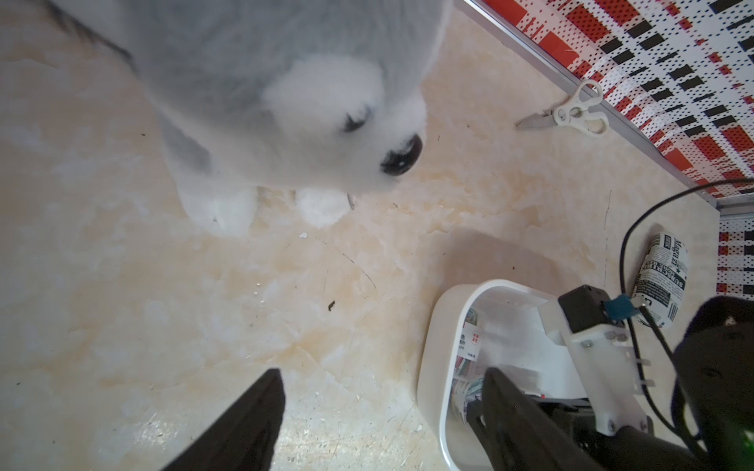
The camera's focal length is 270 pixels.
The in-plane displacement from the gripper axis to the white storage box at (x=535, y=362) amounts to 192mm to the right and 195mm down.
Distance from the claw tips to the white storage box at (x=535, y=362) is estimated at 319mm.
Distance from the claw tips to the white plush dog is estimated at 91mm.
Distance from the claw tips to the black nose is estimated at 78mm.
